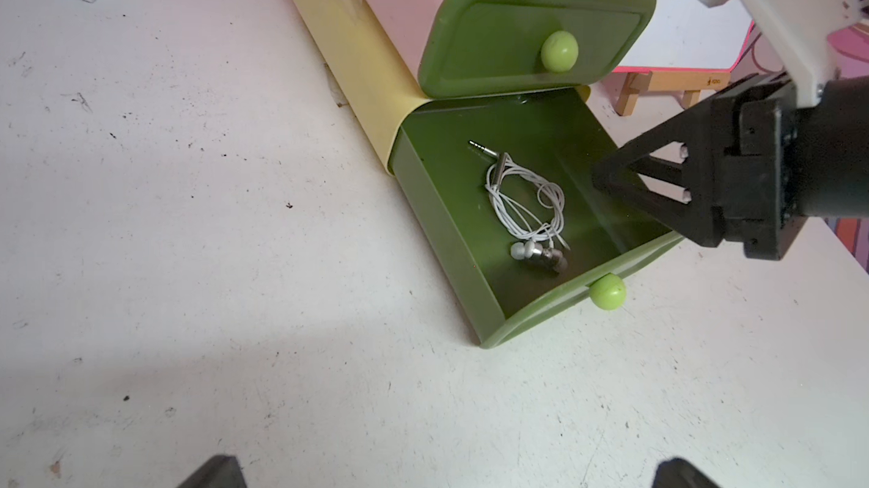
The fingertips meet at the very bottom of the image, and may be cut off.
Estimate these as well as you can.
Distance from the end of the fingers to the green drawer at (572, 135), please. 35.3 centimeters
